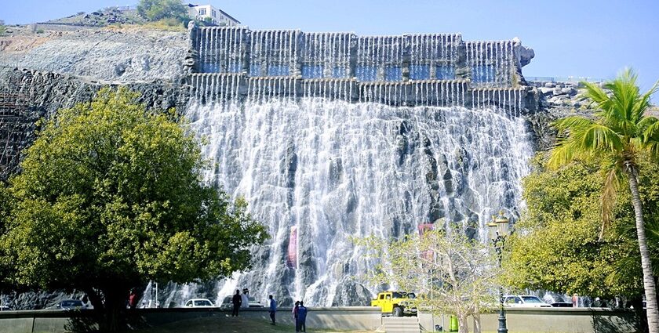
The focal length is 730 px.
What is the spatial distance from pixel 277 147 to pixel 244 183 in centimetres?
437

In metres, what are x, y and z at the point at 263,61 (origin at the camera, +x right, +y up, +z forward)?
(-6.03, 9.68, 67.12)

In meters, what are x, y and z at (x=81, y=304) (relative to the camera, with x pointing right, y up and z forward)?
(-15.52, -8.63, 45.56)

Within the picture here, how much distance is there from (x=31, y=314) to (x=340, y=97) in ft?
118

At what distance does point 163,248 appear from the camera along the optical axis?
30.9 meters

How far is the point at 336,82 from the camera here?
63844 millimetres

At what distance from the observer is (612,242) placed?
1205 inches

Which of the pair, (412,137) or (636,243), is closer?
(636,243)

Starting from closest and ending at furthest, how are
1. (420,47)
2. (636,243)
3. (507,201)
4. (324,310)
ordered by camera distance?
(636,243) → (324,310) → (507,201) → (420,47)

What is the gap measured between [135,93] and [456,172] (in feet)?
96.2

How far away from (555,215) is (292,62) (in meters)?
35.8

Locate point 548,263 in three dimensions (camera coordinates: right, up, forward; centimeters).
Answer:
(969, -430, 3222)

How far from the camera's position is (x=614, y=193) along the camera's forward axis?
73.7 feet

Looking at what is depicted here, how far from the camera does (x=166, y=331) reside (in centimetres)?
3169

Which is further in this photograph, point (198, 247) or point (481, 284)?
point (198, 247)

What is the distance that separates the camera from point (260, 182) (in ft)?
191

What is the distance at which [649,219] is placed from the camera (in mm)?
28172

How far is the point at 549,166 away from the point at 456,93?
40.4 metres

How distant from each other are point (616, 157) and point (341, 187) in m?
36.7

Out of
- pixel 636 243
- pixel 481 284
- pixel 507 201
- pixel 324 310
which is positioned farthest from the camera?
pixel 507 201

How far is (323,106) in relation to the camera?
63.0 m

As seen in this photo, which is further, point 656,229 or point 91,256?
point 91,256

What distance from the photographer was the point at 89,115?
3447 centimetres
